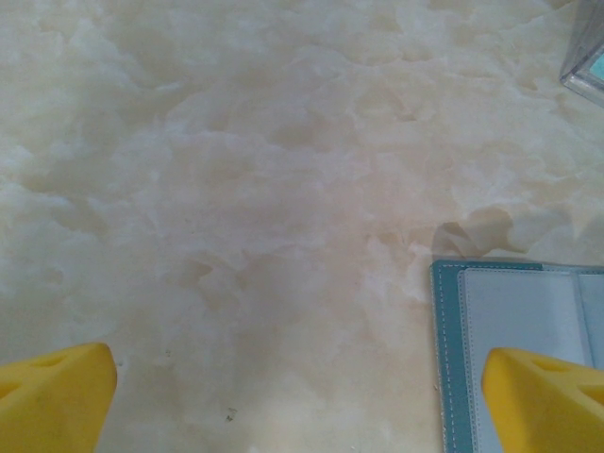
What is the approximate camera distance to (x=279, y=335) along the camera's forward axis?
17.3cm

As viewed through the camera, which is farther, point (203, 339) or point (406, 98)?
point (406, 98)

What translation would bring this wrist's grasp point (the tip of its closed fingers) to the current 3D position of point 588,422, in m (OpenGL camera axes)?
(0.049, 0.002, 0.032)

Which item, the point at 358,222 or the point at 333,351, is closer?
the point at 333,351

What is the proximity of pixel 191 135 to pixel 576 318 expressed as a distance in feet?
0.71

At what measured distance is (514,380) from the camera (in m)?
0.08

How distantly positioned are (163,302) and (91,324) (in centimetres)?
3.3

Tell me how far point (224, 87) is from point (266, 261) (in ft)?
0.35

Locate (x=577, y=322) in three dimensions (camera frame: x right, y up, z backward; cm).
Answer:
(13.7, -4.5, -17.9)

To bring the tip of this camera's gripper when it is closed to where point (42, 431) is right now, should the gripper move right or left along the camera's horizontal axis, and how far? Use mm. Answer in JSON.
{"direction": "left", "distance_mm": 49}

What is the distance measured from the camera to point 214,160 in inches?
7.80

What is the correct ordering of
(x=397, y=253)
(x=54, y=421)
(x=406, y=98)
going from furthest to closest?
(x=406, y=98), (x=397, y=253), (x=54, y=421)

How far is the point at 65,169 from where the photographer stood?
0.19 m

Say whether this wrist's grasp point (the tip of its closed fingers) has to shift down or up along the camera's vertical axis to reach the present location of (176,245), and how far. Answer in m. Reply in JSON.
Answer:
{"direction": "up", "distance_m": 0.026}

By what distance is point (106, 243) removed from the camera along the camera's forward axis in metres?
0.18

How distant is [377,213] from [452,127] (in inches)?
2.92

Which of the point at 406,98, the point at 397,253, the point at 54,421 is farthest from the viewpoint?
the point at 406,98

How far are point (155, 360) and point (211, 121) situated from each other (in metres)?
0.13

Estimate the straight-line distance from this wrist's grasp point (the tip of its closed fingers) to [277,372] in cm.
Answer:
8.0

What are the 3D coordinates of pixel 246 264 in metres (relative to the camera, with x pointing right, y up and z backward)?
(-0.024, -0.017, -0.182)

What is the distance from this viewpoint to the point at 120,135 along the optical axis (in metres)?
0.20

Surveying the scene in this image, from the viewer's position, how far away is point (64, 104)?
0.662ft

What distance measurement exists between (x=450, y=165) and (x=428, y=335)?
0.10m

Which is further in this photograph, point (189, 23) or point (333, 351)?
point (189, 23)

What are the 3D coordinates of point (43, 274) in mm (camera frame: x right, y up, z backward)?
(-118, -21, -173)

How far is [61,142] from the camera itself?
0.638 ft

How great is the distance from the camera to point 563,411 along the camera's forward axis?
6.7 cm
